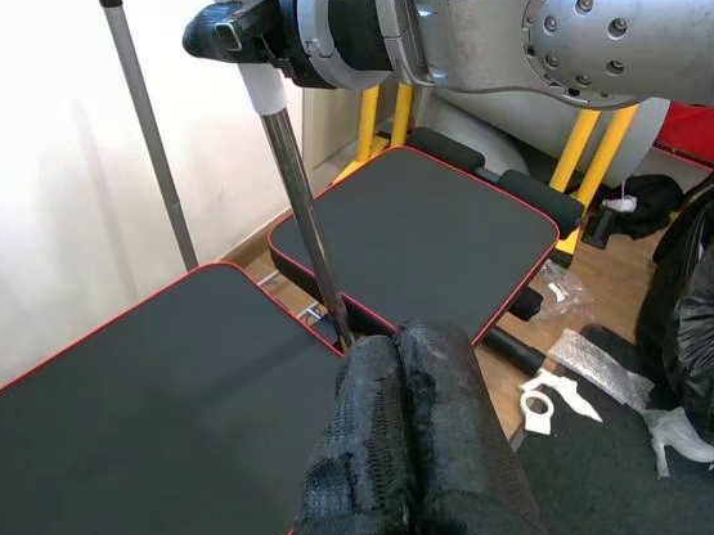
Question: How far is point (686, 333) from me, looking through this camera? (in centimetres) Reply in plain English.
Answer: The estimated depth of point (686, 333) from the camera is 84.4 centimeters.

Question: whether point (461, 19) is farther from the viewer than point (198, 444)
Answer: no

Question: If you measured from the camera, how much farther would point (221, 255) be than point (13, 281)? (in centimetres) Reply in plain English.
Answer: Compared with point (13, 281), point (221, 255) is farther from the lens by 34.4 centimeters.

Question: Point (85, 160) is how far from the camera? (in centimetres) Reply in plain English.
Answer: Seen from the camera, point (85, 160) lies at a depth of 72.3 centimeters.

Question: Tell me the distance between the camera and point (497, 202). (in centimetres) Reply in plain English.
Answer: By my estimate, point (497, 202) is 67.7 centimeters from the camera.

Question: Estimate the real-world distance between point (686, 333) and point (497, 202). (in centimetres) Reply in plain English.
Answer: The actual distance between point (686, 333) and point (497, 202) is close to 44.5 centimeters.

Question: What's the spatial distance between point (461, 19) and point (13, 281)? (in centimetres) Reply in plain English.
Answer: Between point (461, 19) and point (13, 281), the distance is 73.7 centimeters.

